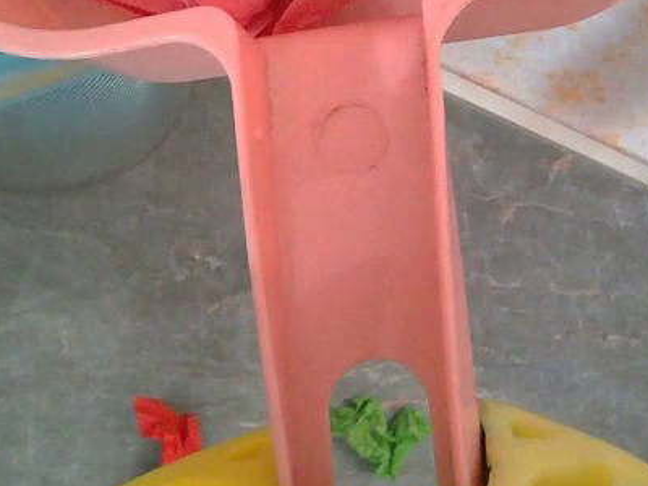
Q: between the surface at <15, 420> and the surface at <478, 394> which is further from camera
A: surface at <478, 394>
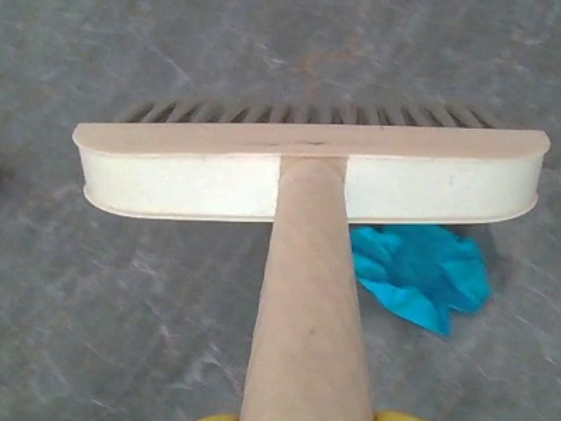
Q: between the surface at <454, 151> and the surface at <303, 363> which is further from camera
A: surface at <454, 151>
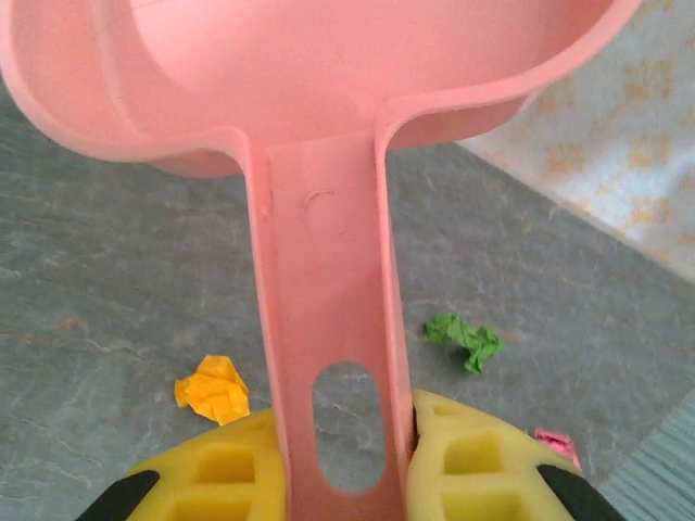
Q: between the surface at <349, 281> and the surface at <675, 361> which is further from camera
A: surface at <675, 361>
